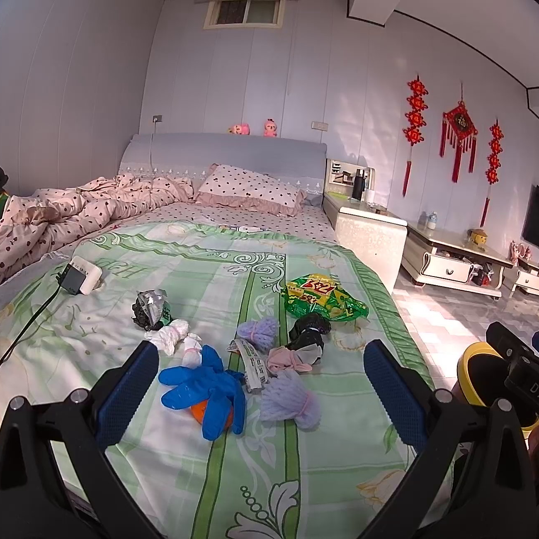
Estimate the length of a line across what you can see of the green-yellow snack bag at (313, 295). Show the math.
Physical span ≈ 16.0 cm
Edge pixels: (282, 293), (358, 300)
Apparent span = √((358 − 282)² + (300 − 293)²) = 76 px
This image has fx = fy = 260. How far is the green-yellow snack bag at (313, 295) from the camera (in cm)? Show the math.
Distance from the camera = focal length × physical span / apparent span = 260 × 16.0 / 76 = 54.7 cm
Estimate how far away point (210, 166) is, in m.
2.084
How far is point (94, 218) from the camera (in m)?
1.062
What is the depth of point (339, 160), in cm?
228.4
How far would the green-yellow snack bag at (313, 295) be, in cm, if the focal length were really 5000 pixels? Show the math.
Distance from the camera = focal length × physical span / apparent span = 5000 × 16.0 / 76 = 1052.6 cm
